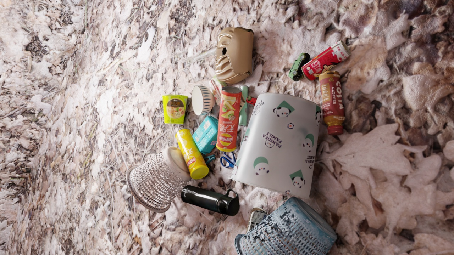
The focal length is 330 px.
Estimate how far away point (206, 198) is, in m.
1.13
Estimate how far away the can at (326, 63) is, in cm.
93.6
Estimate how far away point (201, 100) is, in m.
1.22
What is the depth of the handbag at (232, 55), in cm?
117.6
